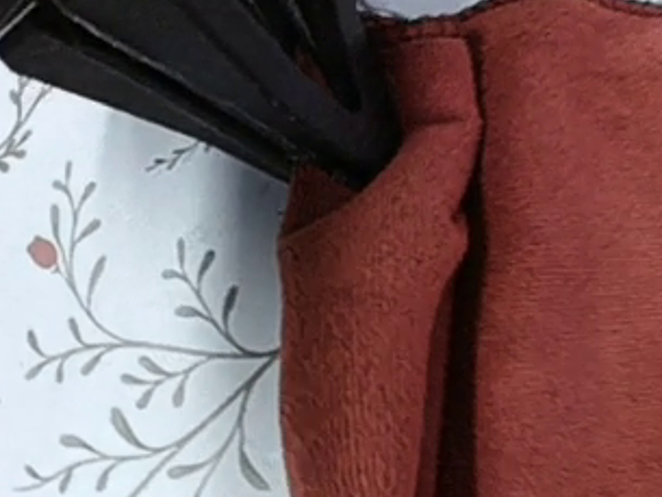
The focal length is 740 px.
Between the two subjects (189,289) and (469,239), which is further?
(189,289)

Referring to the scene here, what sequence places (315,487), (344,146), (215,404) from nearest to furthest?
(315,487) → (344,146) → (215,404)

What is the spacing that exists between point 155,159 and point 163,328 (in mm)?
44

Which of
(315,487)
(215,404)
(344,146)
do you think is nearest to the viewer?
(315,487)

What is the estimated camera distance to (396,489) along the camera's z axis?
11.8cm

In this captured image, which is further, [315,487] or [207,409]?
[207,409]

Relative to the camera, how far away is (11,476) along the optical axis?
172 mm

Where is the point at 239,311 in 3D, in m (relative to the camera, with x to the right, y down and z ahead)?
(-0.021, 0.015, 0.172)

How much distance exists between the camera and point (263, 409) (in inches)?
6.51

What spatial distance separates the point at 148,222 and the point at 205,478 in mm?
64

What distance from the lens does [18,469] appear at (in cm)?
17.2

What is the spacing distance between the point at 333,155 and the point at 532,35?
0.191 feet

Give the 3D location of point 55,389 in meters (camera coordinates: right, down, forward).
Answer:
(-0.070, 0.035, 0.175)

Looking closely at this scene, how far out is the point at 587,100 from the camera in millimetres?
157

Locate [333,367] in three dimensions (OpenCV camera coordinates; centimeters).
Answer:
(0.0, 2.0, 12.6)

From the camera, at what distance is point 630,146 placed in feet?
0.504

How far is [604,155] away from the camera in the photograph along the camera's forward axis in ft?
0.504

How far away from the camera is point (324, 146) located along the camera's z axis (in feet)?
0.468

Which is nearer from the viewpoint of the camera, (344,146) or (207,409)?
(344,146)

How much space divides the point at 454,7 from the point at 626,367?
99 mm

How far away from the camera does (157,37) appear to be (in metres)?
0.116

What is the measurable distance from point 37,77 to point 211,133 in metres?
0.036

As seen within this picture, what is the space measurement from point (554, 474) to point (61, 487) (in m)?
0.117
